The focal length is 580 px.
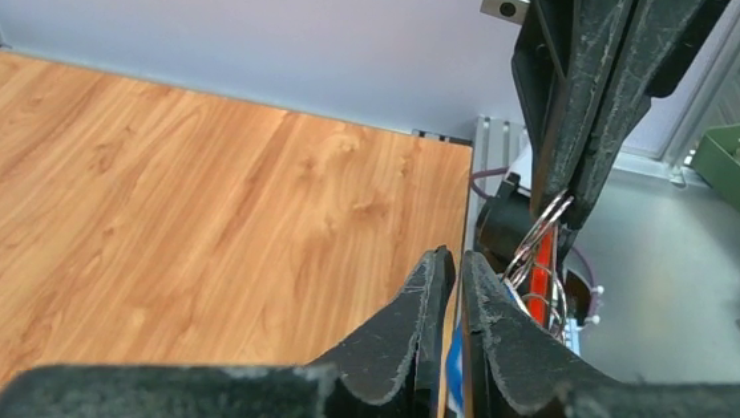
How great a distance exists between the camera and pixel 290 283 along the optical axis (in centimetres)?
61.0

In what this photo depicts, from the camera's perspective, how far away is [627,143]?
0.81 metres

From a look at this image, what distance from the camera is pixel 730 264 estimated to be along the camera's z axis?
2.194 ft

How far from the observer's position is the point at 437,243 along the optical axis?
0.66m

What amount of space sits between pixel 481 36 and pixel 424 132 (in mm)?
177

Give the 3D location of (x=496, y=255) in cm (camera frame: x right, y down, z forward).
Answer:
(11.9, 4.4, 52.9)

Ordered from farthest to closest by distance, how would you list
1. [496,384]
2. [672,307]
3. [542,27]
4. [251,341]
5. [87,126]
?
[87,126], [672,307], [251,341], [542,27], [496,384]

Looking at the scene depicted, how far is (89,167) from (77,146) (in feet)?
0.14

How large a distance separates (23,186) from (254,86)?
33.0cm

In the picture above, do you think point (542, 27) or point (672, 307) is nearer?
point (542, 27)

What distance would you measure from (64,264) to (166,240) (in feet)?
0.30

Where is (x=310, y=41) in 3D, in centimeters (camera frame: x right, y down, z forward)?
(-8.0, -23.3, 81.3)

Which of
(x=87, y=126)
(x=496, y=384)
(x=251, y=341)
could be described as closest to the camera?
(x=496, y=384)

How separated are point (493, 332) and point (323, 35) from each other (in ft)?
2.50

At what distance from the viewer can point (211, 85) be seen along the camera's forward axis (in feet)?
2.94

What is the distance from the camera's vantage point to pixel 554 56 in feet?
0.53

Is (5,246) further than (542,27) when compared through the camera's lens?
Yes

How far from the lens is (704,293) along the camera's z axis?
633 mm

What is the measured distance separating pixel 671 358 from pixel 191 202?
55.0 cm

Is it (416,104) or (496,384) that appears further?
(416,104)

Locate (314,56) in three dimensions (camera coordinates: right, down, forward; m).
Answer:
(-0.076, -0.216, 0.828)

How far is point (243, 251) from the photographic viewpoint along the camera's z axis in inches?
24.94

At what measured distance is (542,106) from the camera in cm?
17.6
